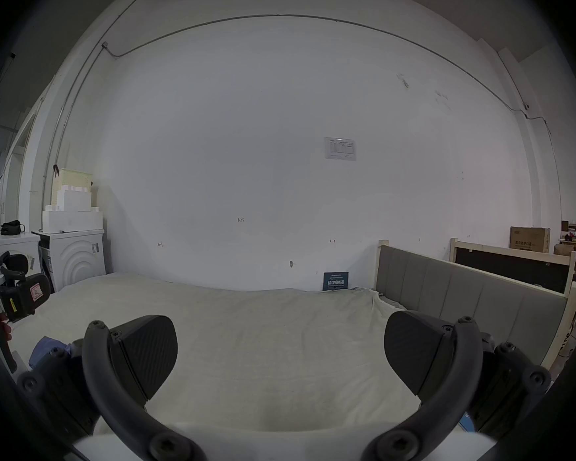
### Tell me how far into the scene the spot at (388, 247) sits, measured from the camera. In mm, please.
1041 mm

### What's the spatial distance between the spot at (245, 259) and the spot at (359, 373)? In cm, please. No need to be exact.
96 cm

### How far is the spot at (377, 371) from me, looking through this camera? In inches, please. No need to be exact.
17 in

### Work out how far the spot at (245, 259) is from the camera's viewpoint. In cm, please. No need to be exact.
122 cm

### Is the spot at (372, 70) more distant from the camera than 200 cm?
No

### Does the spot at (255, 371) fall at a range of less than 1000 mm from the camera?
Yes

